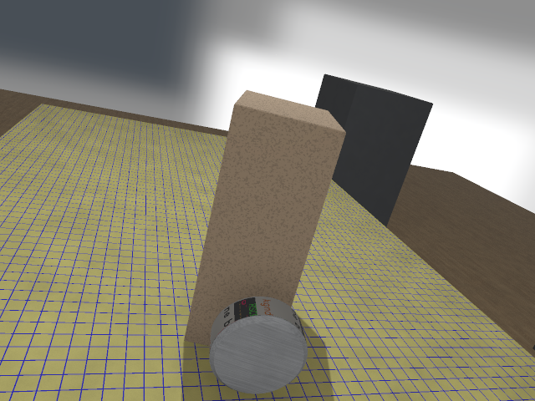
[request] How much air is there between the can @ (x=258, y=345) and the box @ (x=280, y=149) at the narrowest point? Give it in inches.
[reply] 0.5
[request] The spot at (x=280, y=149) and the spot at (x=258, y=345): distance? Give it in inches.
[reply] 6.5
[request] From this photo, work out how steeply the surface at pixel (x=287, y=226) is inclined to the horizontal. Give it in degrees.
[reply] 90
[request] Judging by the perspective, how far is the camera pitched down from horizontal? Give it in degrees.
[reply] 20
